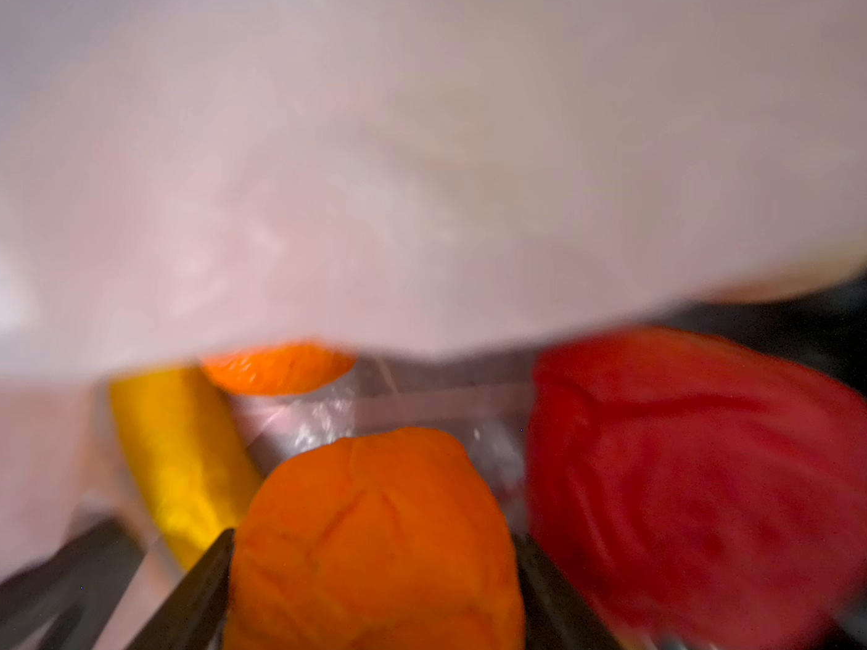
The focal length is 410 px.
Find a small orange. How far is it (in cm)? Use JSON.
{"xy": [296, 368], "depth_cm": 11.2}
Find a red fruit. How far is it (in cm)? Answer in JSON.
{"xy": [711, 494], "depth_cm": 7.4}
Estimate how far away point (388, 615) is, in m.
0.068
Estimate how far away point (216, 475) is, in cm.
12.5
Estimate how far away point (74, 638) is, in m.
0.065
